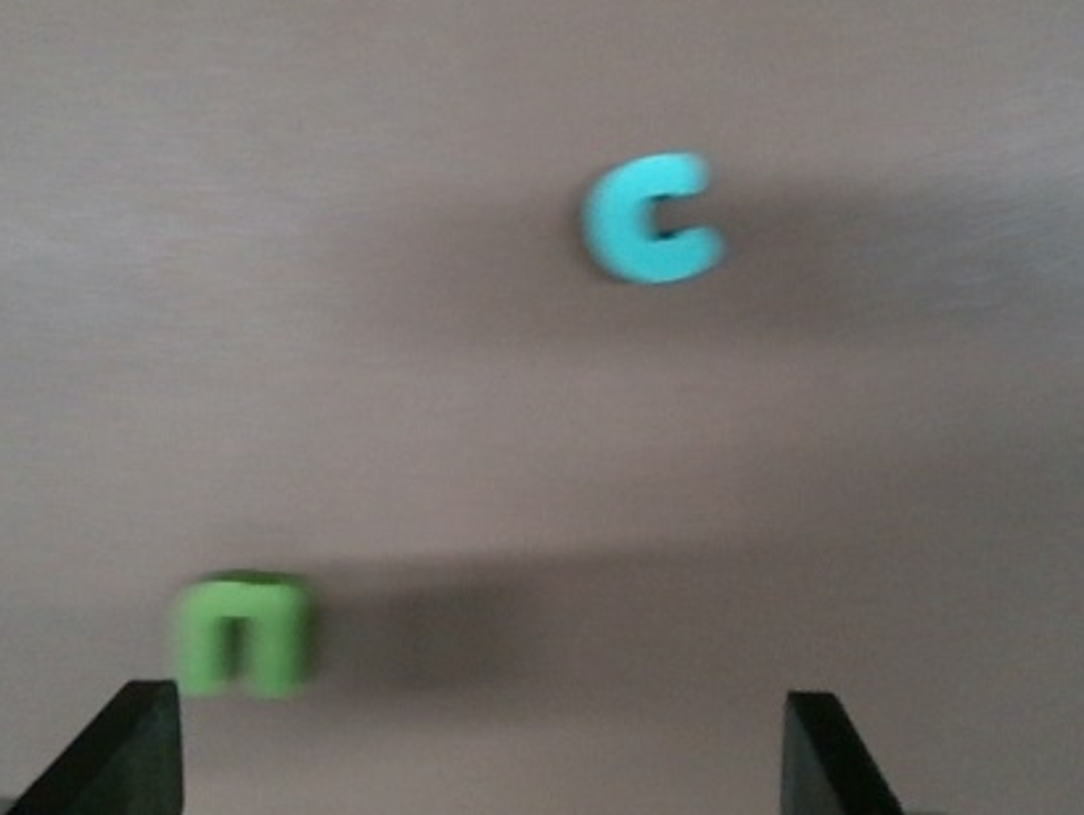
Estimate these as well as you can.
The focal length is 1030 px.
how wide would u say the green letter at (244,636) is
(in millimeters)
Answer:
About 29 mm
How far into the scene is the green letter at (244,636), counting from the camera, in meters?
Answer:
About 0.213 m
